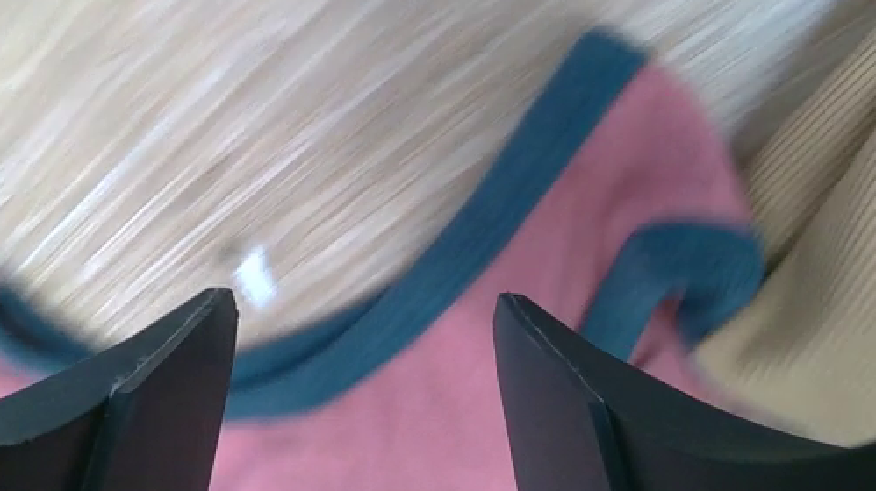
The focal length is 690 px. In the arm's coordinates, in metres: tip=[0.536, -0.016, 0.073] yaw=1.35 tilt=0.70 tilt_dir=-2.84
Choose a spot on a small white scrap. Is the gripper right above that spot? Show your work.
Small white scrap: pixel (255, 279)
Where the gripper would land: (441, 233)
Offset right in the picture ≈ -0.063 m
Offset up in the picture ≈ -0.024 m
Picture right, in the arm's axes = (cos(yaw), sin(yaw)) = (cos(1.35), sin(1.35)) = (0.219, 0.976)
Picture up, in the arm's axes = (-sin(yaw), cos(yaw)) = (-0.976, 0.219)
Move = offset right · picture right + offset up · picture up = -0.063 · (0.219, 0.976) + (-0.024) · (-0.976, 0.219) = (0.010, -0.067) m
Goal = tip + move = (0.536, -0.016) + (0.010, -0.067) = (0.546, -0.083) m
Distance to move = √(0.010² + (-0.067)²) = 0.068 m
Lined up (within 0.02 m)? 0.068 ≥ 0.02, so no
